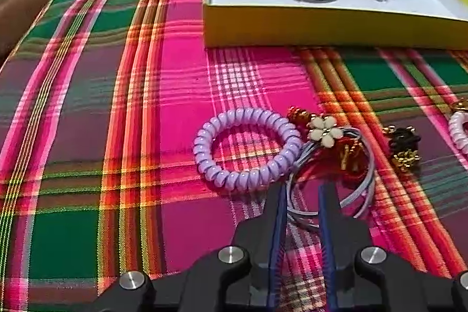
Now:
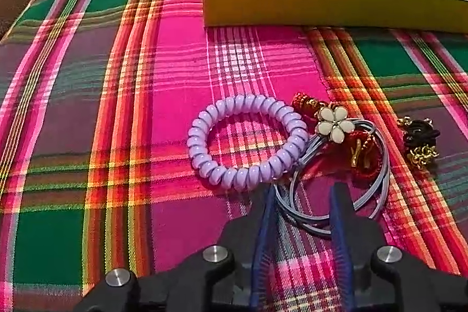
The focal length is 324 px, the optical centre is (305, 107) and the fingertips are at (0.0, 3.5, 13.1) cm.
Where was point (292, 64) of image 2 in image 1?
[286, 81]
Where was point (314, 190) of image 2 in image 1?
[308, 190]
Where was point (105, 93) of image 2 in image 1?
[115, 107]
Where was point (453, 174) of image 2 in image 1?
[435, 176]
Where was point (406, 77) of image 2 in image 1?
[391, 90]
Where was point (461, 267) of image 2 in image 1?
[445, 258]
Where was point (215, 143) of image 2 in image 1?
[219, 151]
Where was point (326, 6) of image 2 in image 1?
[316, 27]
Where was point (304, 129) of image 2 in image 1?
[298, 137]
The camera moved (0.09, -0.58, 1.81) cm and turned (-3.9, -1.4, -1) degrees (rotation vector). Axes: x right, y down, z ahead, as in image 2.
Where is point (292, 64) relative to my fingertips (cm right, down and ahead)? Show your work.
Same point in image 1: (286, 81)
Lens distortion: small
With the camera's turn undone = (286, 81) rotated by (3.9, 1.4, 1) degrees = (294, 58)
Parallax in y = 58 - 64 = -6 px, too small to triangulate
Estimated depth ≈ 19.0 cm
Right of the camera = (x - centre x) · depth / focal length = (292 - 305) · 19.0 / 324 = -0.8 cm
Down from the camera = (y - centre y) · depth / focal length = (64 - 107) · 19.0 / 324 = -2.5 cm
Offset = (right, down, depth) - fingertips = (-0.8, -2.5, 19.0) - (0.0, 3.5, 13.1) = (-0.8, -6.0, 5.9) cm
Between the fingers? no
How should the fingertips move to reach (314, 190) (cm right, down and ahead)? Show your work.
Same point in image 1: (308, 190)
Lens distortion: small
With the camera's turn undone = (308, 190) rotated by (3.9, 1.4, 1) degrees = (315, 167)
Parallax in y = 167 - 190 = -23 px
Pixels from centre = 167 - 107 = 60 px
Depth = (focal length · move down - pixels from centre · move ahead) / parallax = (324 · (-0.58) - 60 · 1.81) / (-23) = (-187.92 - 108.6) / (-23) = -296.52 / (-23) = 12.9 cm
Right of the camera = (x - centre x) · depth / focal length = (314 - 305) · 12.9 / 324 = 0.4 cm
Down from the camera = (y - centre y) · depth / focal length = (190 - 107) · 12.9 / 324 = 3.3 cm
Offset = (right, down, depth) - fingertips = (0.4, 3.3, 12.9) - (0.0, 3.5, 13.1) = (0.4, -0.2, -0.2) cm
Between the fingers? yes
